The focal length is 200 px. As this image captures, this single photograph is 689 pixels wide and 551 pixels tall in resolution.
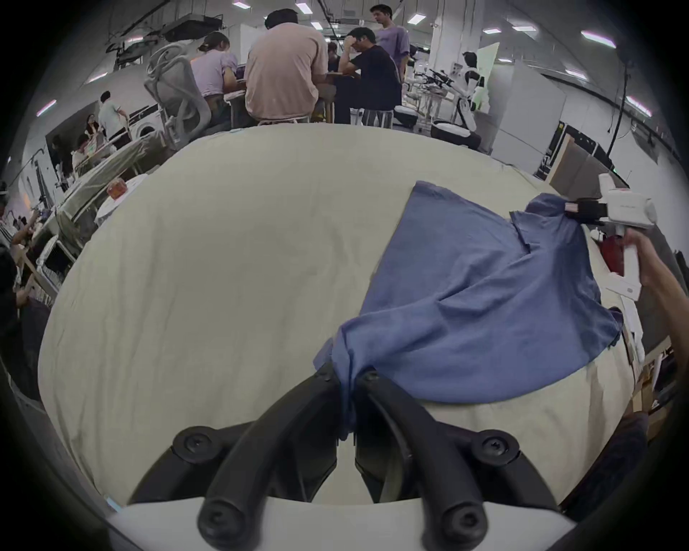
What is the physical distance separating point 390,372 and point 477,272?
0.187 m

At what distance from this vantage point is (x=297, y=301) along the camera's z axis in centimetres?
20.4

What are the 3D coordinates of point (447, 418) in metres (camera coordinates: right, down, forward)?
(0.094, 0.131, 0.142)

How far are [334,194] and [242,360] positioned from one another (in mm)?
284

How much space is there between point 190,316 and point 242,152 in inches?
20.47

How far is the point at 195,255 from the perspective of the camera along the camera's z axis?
0.234 metres

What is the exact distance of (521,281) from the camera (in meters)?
0.232

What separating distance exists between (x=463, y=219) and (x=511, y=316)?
0.192 metres

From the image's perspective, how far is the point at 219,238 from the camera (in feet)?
0.839

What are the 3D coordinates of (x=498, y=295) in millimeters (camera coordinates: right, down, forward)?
(187, 24, 203)

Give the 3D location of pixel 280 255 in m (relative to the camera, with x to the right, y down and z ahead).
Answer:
(-0.079, -0.026, 0.241)

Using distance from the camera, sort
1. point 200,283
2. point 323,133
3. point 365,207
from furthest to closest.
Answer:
point 323,133 > point 365,207 > point 200,283

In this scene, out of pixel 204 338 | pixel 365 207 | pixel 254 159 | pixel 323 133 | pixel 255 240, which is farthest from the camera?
pixel 323 133

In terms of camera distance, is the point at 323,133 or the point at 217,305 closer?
the point at 217,305

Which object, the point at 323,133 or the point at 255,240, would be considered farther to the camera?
the point at 323,133

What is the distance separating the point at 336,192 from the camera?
1.105 feet

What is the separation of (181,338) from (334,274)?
0.614 ft

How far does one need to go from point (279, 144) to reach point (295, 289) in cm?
52.1

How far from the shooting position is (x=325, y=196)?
0.325 meters

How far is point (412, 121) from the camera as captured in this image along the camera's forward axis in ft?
8.798

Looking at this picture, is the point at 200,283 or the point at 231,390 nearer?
the point at 231,390

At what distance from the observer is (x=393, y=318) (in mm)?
176

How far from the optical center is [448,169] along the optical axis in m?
0.474
